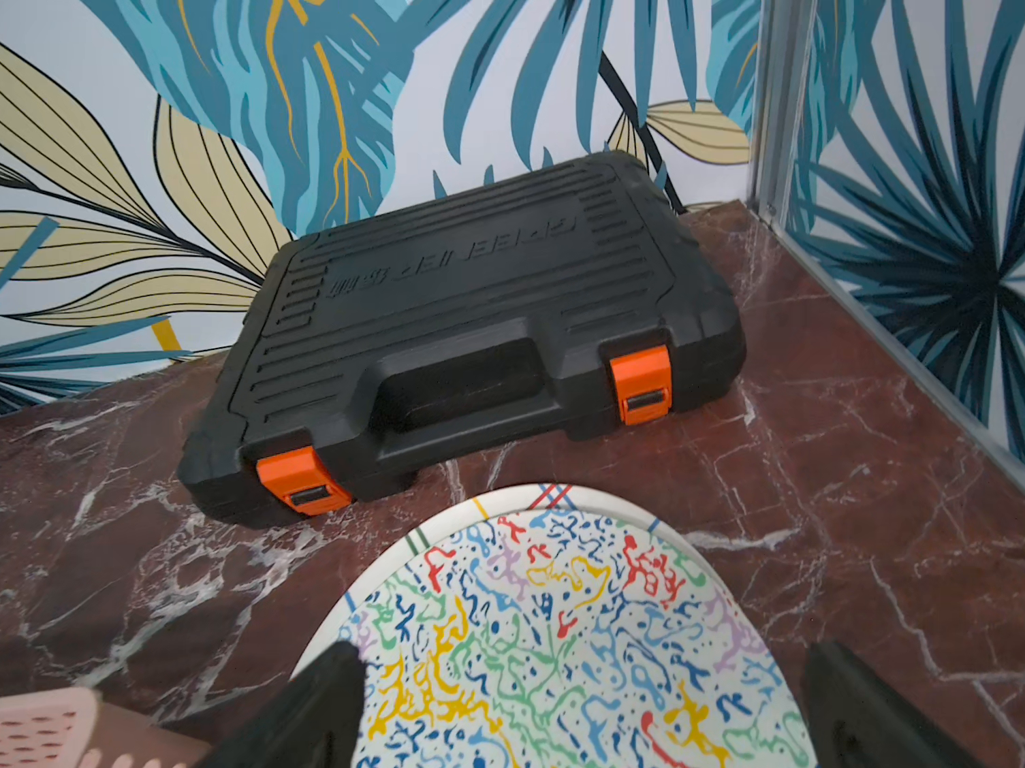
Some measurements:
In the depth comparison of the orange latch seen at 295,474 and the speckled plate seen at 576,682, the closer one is the speckled plate.
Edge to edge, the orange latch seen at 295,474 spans 2.0in.
